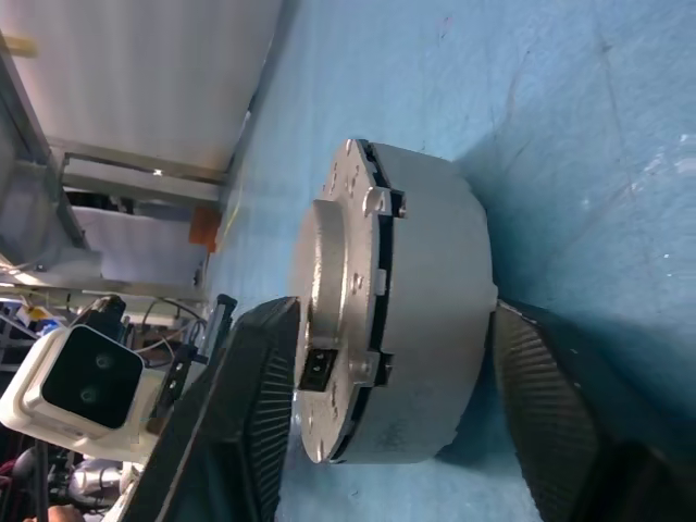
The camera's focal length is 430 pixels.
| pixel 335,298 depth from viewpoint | 4 inches. |
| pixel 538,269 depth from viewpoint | 4 inches. |
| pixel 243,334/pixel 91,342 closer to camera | Pixel 243,334. |
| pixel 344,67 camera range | 11 inches. |
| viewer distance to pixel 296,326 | 4 inches. |
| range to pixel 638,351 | 3 inches. |
